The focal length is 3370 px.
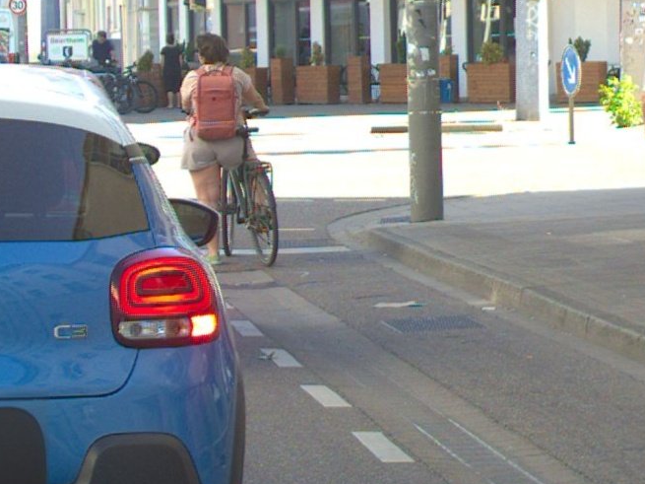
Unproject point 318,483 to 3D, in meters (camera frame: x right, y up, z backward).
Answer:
(-0.01, -0.85, -12.01)

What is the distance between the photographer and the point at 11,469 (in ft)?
24.5

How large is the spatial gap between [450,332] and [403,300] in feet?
7.73

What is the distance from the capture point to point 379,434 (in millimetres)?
13573

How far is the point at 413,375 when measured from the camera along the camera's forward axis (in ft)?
53.4

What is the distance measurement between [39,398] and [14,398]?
2.2 inches

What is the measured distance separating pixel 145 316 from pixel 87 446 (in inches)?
14.8

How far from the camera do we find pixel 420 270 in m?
23.3

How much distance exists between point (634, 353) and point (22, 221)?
366 inches

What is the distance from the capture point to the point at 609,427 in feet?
44.4

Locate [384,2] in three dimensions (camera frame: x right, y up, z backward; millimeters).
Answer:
(1394, 5347, -75890)

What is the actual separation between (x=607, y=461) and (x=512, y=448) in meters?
0.69

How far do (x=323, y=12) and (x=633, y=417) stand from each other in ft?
209

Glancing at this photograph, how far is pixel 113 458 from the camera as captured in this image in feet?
24.7

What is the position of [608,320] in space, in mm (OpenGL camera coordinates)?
(1494, -409, -17633)

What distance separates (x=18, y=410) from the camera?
752 cm

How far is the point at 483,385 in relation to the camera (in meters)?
15.5

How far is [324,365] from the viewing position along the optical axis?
1667cm
